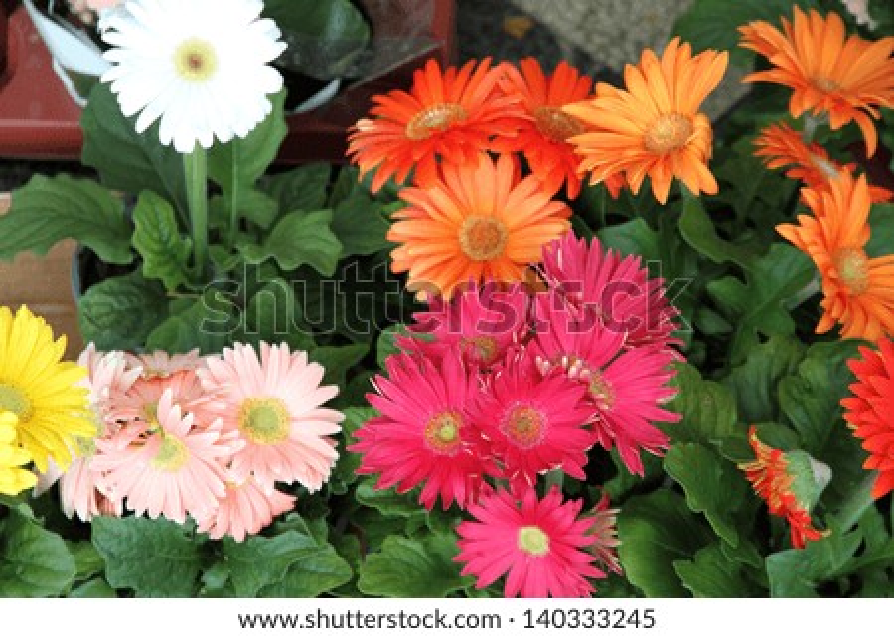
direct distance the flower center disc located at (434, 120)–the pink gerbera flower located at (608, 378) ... 16.1 cm
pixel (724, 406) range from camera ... 77.9 cm
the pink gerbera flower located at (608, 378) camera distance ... 69.8 cm
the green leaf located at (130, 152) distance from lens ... 88.9 cm
